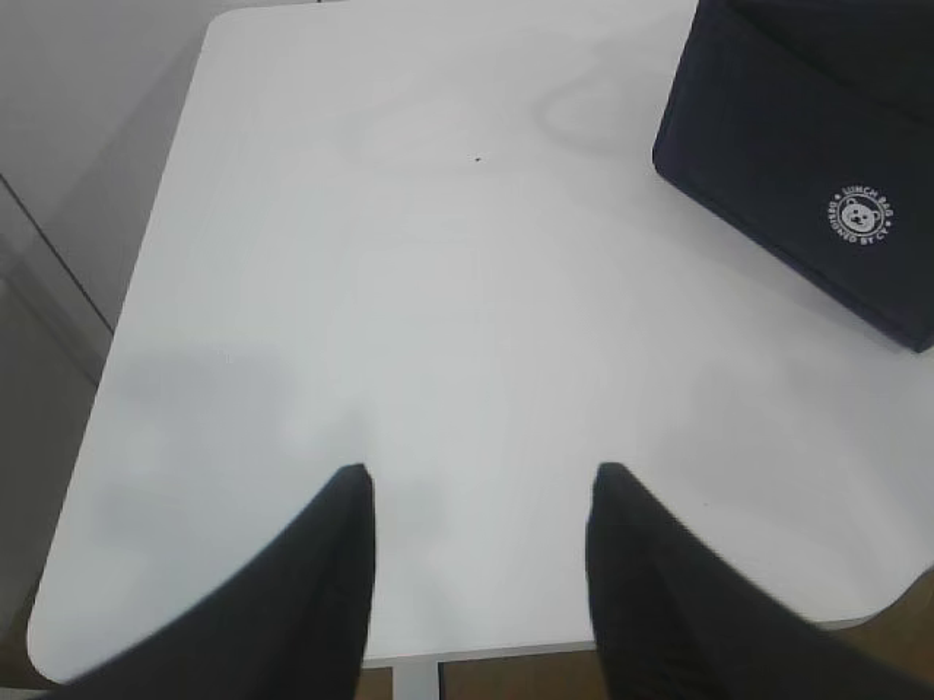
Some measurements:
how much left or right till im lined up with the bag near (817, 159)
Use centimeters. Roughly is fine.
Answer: 17 cm right.
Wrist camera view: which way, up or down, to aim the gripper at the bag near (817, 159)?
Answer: Up.
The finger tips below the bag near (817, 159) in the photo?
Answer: Yes.
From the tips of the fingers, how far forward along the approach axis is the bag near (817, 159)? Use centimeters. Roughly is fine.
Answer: Roughly 26 cm.
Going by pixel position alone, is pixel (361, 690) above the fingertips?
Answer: No.
